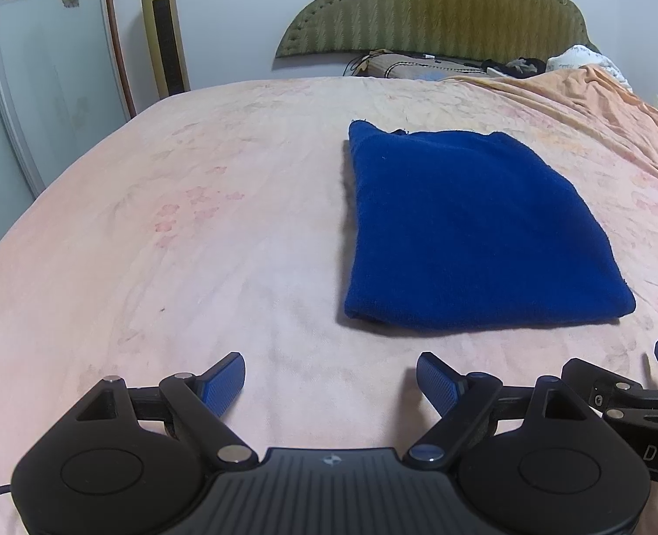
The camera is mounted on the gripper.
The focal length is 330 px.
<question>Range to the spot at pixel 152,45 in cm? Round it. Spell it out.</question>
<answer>eighty-seven centimetres</answer>
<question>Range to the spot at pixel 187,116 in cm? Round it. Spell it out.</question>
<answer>fifty centimetres</answer>
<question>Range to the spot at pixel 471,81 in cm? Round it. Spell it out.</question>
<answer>sixty-four centimetres</answer>
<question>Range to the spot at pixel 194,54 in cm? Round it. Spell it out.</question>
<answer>one hundred thirteen centimetres</answer>
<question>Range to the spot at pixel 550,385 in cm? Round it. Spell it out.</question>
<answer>eight centimetres</answer>
